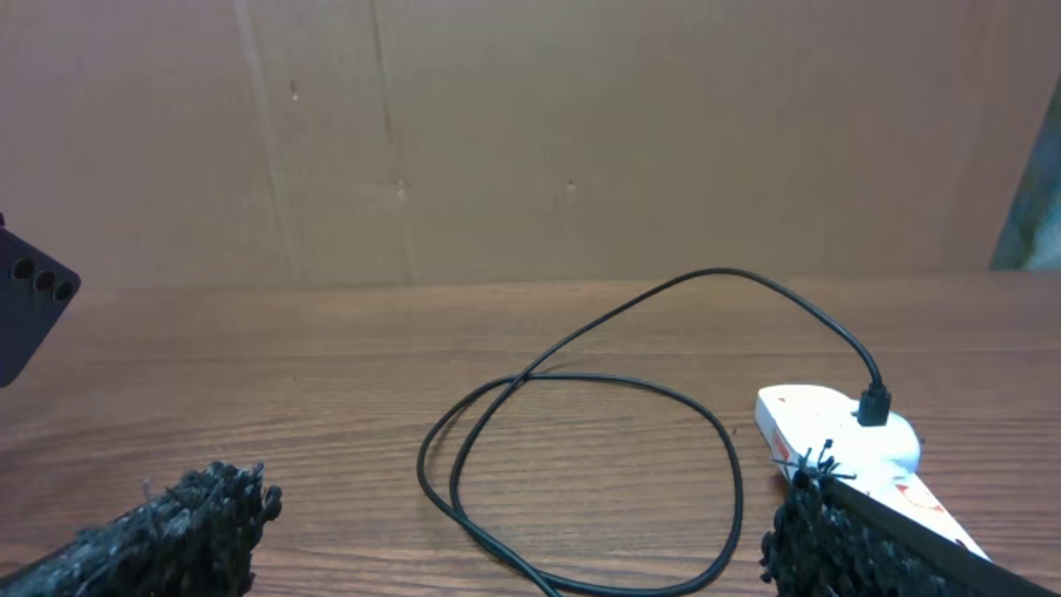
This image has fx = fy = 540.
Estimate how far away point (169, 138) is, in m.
0.602
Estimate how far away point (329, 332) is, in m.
0.550
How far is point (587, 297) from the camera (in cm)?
58.9
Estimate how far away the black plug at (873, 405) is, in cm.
29.0
